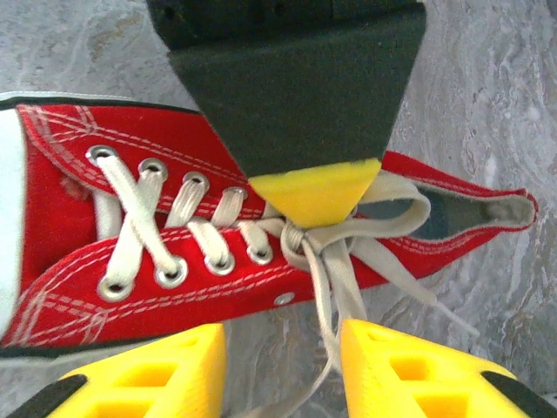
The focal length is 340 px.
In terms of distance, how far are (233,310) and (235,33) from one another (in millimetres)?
87

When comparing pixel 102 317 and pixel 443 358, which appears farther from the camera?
pixel 102 317

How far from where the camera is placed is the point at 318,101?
75 mm

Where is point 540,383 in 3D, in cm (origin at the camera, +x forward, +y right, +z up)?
(24.2, 18.7, -12.5)

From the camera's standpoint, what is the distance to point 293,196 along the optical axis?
94 mm

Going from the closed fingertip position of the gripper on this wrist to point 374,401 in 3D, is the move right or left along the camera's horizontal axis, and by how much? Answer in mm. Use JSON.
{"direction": "right", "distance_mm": 17}

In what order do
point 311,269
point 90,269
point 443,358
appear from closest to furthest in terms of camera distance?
1. point 443,358
2. point 90,269
3. point 311,269

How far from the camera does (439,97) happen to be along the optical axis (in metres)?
0.26

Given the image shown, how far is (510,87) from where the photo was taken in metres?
0.32

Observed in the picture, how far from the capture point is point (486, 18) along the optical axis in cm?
32.3

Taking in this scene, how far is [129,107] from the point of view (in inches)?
4.84

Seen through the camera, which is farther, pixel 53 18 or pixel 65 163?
pixel 53 18

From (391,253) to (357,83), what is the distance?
0.08 m

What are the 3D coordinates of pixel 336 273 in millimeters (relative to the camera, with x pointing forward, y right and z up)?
(115, 19, -22)

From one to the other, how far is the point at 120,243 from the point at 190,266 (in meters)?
0.02

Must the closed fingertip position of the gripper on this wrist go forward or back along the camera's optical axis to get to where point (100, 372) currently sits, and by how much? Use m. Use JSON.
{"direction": "back", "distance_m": 0.027}

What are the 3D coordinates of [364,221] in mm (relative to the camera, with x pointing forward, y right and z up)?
(117, 29, -4)

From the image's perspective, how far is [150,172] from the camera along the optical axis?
0.11 meters

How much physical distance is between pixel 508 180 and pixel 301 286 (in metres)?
0.25

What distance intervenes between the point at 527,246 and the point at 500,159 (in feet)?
0.24

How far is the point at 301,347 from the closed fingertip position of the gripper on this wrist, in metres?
0.08

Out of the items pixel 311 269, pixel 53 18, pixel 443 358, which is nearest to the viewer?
pixel 443 358

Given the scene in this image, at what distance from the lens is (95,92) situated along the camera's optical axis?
0.15m

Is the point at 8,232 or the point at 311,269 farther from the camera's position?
the point at 311,269

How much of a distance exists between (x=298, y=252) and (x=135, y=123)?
0.241 ft

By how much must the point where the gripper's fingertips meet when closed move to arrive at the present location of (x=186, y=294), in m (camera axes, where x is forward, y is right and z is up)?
(0.013, -0.030, 0.009)

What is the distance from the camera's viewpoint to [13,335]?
0.284ft
